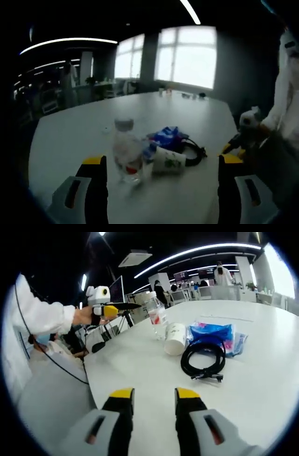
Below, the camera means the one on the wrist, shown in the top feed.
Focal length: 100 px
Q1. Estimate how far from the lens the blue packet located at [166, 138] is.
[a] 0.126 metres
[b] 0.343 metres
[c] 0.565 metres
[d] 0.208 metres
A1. b

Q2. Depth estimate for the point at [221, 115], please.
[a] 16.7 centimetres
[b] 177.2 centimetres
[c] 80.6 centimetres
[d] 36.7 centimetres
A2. c

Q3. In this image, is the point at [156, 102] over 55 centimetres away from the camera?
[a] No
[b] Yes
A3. b

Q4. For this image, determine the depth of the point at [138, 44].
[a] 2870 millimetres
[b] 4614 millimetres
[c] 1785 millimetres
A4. a

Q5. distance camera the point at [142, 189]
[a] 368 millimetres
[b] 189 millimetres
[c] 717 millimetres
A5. b

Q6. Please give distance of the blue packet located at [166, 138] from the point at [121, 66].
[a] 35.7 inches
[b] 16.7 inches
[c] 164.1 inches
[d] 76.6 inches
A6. c

